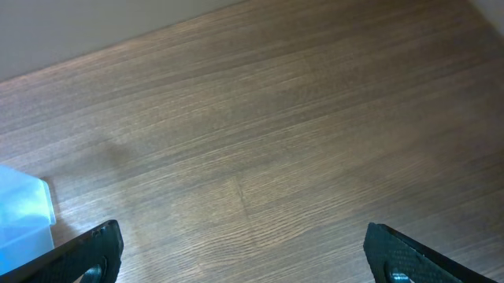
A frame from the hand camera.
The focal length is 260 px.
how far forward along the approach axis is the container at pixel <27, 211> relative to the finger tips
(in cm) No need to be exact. Roughly 17 centimetres.
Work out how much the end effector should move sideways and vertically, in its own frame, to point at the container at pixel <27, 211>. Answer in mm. Left: 270 millimetres / down: 134 millimetres.
